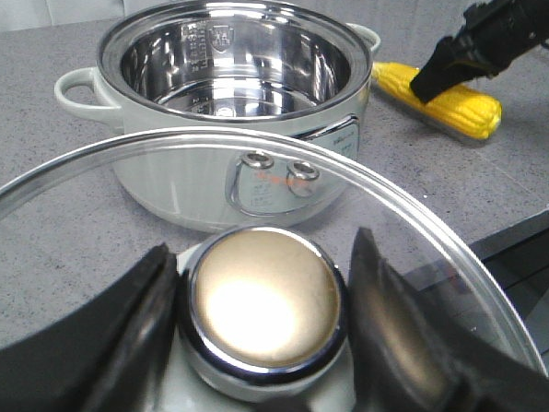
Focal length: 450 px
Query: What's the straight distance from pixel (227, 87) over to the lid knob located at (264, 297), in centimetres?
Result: 42.8 centimetres.
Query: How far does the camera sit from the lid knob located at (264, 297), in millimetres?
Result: 107 millimetres.
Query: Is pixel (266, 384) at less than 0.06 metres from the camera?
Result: Nope.
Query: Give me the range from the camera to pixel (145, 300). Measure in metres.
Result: 0.091 metres.
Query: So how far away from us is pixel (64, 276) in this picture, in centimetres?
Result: 37.6 centimetres.
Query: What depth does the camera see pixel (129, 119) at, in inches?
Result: 13.4 inches.
